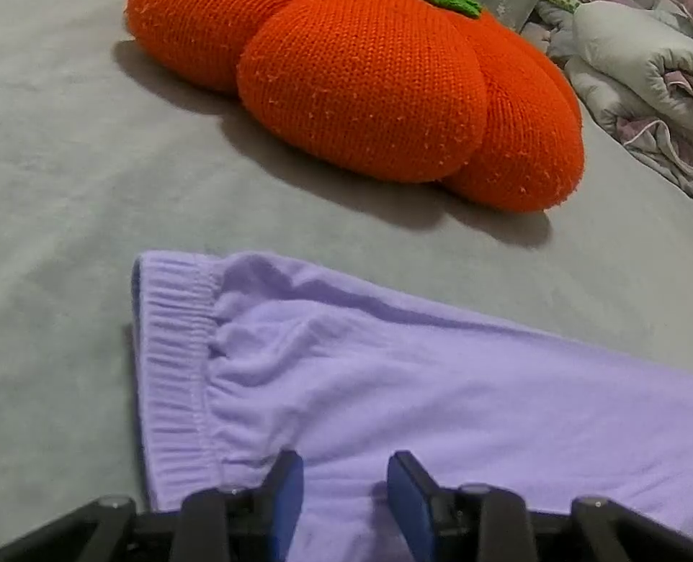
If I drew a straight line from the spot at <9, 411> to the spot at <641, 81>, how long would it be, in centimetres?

About 98.5cm apart.

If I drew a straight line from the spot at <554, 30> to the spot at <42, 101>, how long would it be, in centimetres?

About 190.2cm apart.

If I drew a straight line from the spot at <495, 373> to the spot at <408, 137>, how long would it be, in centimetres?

About 13.0cm apart.

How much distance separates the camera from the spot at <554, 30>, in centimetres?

Depth: 169.6cm.

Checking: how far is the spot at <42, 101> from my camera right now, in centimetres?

Maybe 24.0cm.

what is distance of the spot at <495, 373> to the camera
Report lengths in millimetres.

It's about 218mm away.

